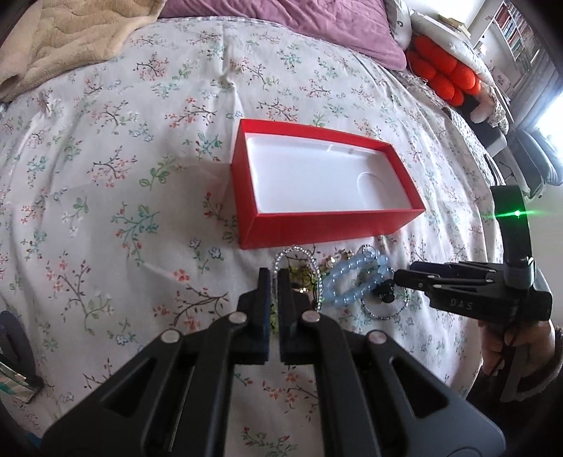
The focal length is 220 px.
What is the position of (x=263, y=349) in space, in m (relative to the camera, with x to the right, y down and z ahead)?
(-0.003, 0.045, 0.067)

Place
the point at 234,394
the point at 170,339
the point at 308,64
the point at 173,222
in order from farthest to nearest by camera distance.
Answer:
the point at 308,64 > the point at 173,222 > the point at 234,394 > the point at 170,339

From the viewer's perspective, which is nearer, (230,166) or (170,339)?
(170,339)

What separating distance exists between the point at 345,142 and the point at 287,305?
185 mm

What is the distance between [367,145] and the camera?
0.217m

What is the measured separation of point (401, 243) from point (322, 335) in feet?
0.686

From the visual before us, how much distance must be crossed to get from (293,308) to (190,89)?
283 mm

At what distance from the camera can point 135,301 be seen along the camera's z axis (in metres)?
0.130

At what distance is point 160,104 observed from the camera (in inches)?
8.16

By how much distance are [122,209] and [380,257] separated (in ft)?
0.834

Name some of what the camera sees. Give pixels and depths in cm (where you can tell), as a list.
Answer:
- beige blanket [63,42]
- silver bead chain [299,256]
- open red box [327,225]: 16.0 cm
- purple pillow [299,25]
- pale blue bead bracelet [355,281]
- dark bead ring [387,291]

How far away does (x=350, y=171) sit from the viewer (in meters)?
0.203

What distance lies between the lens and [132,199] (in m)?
0.158

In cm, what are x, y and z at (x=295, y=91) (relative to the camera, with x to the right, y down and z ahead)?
(3.6, -20.3, 29.4)

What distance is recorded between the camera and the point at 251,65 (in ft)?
0.895

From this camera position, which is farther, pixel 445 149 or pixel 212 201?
pixel 445 149

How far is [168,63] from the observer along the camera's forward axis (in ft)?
0.768

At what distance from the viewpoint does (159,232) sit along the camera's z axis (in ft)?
0.508
